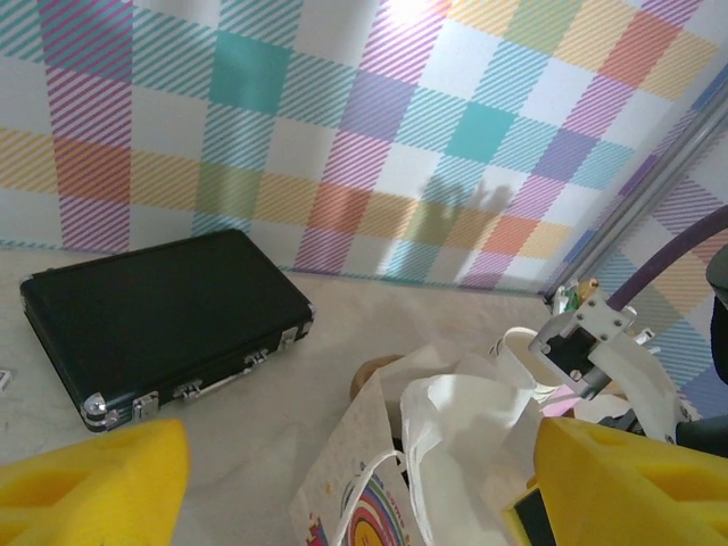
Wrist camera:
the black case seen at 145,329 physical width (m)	0.294
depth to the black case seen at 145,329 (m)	0.508
